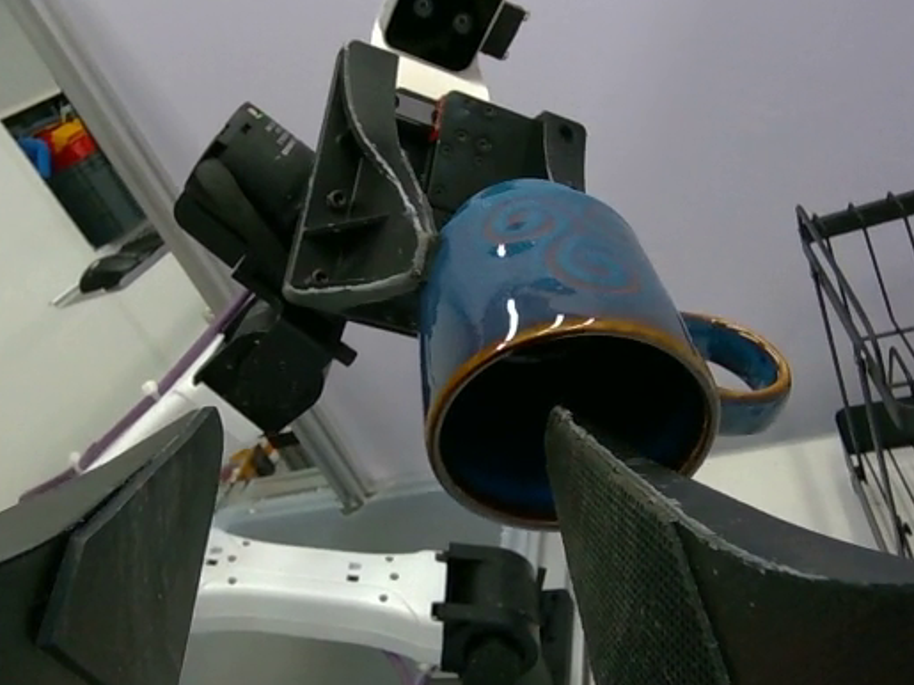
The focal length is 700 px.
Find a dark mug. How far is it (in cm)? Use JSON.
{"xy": [551, 311], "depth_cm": 14.0}
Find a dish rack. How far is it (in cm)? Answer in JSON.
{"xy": [870, 252], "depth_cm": 57.0}
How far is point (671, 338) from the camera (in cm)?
13.8
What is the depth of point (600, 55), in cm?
54.9
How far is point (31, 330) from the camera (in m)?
2.533
